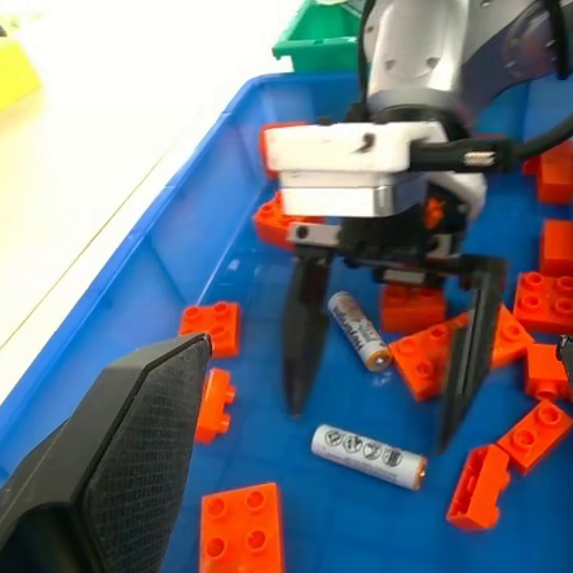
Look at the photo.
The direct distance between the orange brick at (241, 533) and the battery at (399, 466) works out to 6 centimetres.
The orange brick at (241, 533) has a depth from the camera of 18 centimetres.
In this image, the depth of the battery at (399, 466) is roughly 19 centimetres.
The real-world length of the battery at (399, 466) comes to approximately 5 centimetres.
